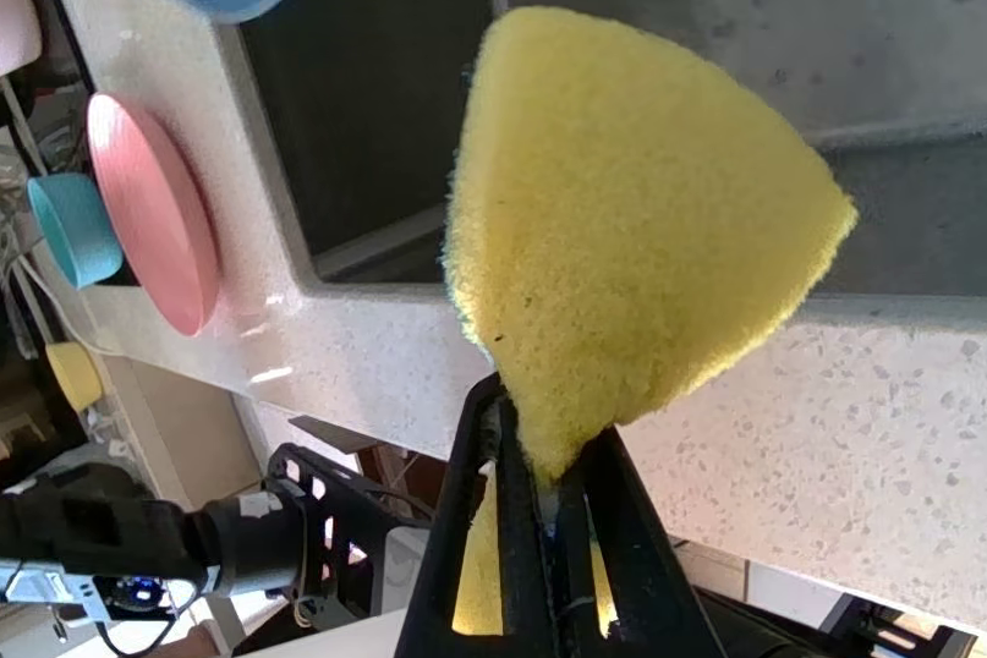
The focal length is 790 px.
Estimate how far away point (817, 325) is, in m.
0.245
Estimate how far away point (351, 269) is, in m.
0.548
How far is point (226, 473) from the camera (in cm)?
159.3
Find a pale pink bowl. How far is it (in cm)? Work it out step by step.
Pixel: (153, 202)
Edge pixels: (113, 96), (200, 328)
Size in pixels = √((200 − 113)² + (328 − 96)²) = 248 px
True size ≈ 19.1 cm
Distance from the camera = focal length × true size ÷ size in pixels = 790 × 19.1 ÷ 248 = 60.8 cm
